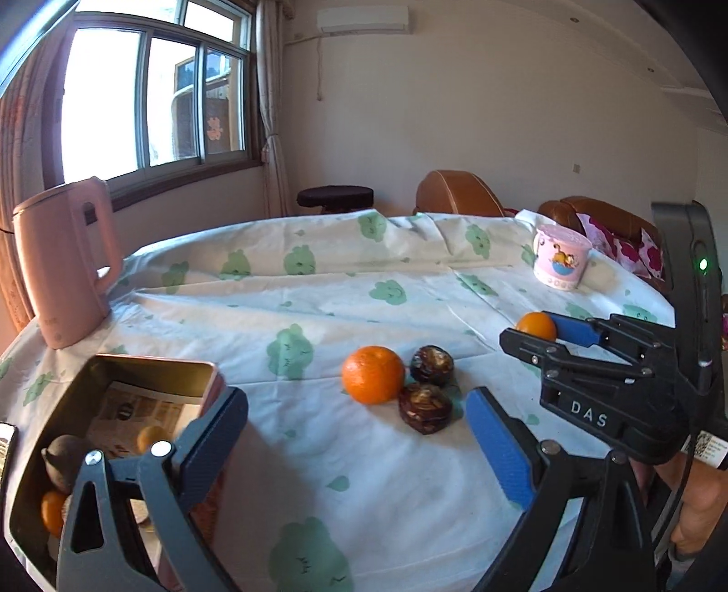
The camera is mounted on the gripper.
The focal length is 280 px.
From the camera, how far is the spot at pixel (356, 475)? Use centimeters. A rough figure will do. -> The camera is separated from the spot at pixel (356, 475) by 15 cm.
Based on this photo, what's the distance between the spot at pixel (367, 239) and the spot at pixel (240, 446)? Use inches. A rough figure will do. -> The direct distance between the spot at pixel (367, 239) and the spot at pixel (240, 446) works out to 13 in.
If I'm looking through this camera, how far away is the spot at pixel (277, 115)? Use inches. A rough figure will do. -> The spot at pixel (277, 115) appears at a camera distance of 72 in.
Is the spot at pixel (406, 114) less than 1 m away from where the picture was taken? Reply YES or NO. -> NO.
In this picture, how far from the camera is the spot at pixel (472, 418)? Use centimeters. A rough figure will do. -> Looking through the camera, the spot at pixel (472, 418) is about 11 cm away.
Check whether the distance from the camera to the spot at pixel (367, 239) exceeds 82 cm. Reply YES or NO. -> NO.
